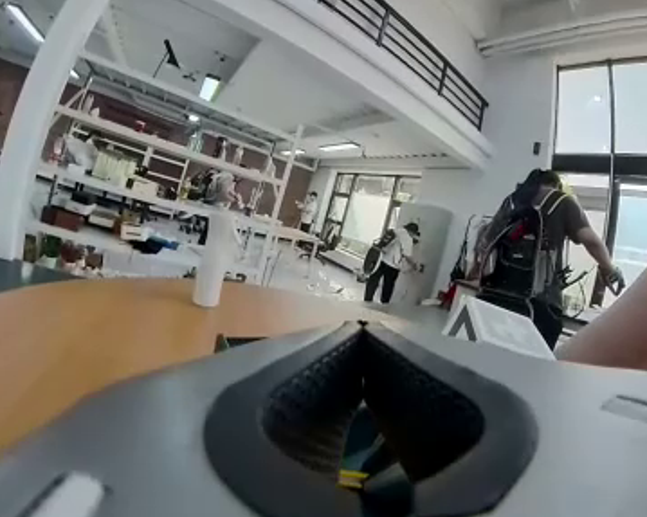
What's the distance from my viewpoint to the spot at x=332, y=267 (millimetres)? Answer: around 6496 millimetres
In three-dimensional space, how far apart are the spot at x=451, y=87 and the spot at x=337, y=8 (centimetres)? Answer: around 234.1 centimetres
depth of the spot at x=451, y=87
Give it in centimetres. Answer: around 350.6 centimetres
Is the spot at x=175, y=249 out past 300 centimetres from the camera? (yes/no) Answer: no
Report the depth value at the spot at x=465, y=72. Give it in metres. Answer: around 3.529 metres
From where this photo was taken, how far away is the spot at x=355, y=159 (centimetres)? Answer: around 617.8 centimetres
